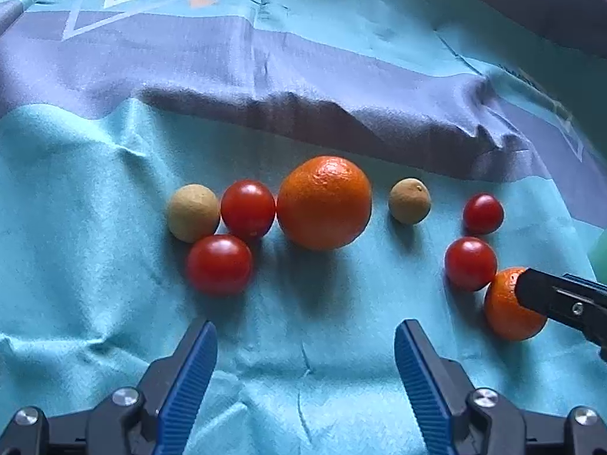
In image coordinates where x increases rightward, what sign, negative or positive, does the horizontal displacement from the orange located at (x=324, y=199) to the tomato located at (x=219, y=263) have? negative
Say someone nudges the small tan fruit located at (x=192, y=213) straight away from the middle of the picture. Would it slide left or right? left
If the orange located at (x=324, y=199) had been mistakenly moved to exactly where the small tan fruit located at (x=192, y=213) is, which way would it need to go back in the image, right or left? right
